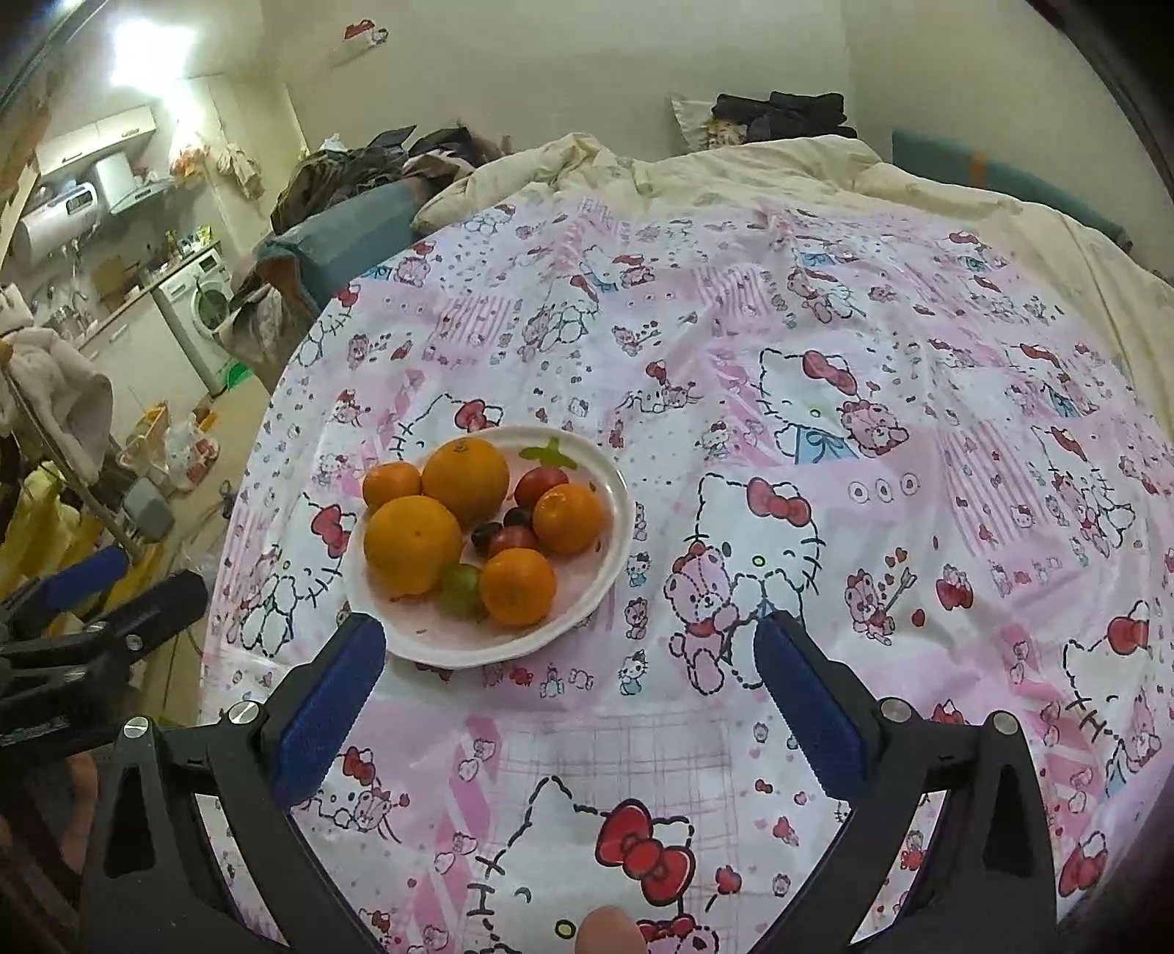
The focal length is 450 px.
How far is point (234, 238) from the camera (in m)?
1.94
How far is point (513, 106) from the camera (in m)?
1.08
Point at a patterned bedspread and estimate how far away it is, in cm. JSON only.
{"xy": [853, 425], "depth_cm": 29.4}
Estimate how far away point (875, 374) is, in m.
0.32
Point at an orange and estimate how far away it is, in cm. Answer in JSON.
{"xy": [519, 584], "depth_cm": 24.1}
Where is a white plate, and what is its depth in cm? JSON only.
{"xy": [425, 637], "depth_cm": 25.4}
